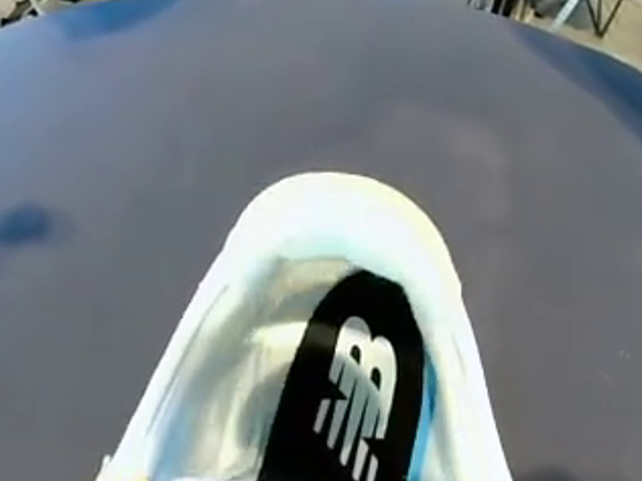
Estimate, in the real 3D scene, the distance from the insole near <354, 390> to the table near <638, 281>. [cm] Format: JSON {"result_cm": 19.7}
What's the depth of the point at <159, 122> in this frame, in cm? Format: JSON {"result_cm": 26.0}
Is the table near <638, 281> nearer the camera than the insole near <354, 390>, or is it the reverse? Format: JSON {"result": "insole"}
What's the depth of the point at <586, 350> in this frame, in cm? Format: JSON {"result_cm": 19.1}
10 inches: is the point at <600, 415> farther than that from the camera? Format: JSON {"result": false}
